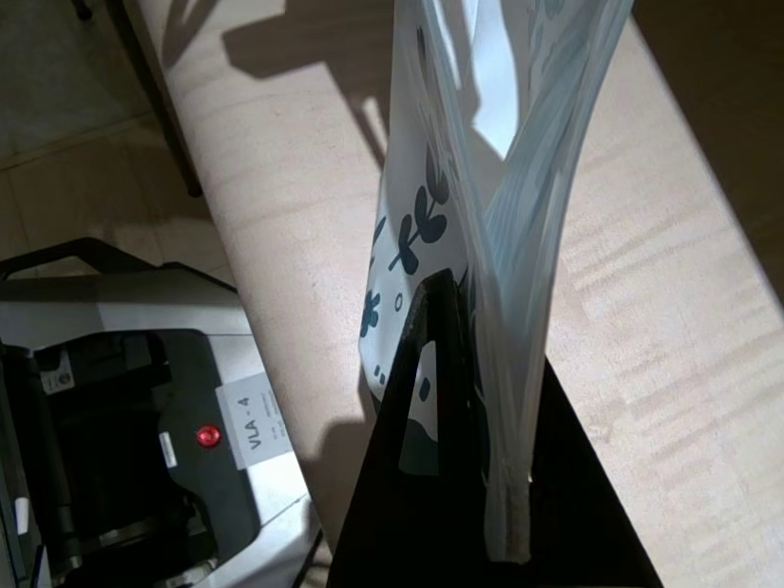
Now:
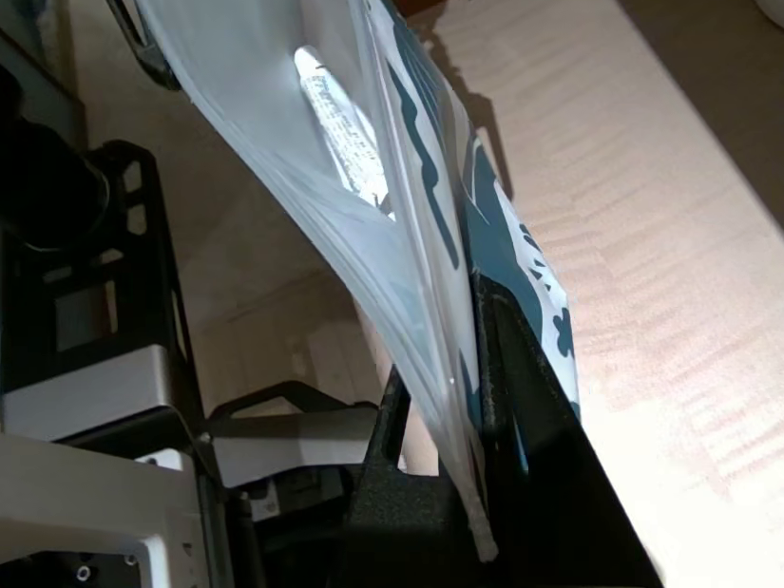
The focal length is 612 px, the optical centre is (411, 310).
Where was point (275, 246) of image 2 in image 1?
[59, 84]
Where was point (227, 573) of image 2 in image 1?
[10, 434]
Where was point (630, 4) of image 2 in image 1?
out of view
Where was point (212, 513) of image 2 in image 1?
out of view
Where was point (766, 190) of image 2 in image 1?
[637, 5]
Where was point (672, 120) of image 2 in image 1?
out of view
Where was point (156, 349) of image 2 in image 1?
out of view
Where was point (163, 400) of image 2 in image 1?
out of view
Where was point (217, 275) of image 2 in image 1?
out of view
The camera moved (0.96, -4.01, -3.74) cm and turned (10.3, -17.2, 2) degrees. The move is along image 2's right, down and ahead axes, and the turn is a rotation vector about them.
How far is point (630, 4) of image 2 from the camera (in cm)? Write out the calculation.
Match in image 1: out of view, so can't triangulate
Depth ≈ 37.1 cm
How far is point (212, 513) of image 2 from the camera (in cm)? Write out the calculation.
Match in image 1: out of view, so can't triangulate
Depth ≈ 45.9 cm
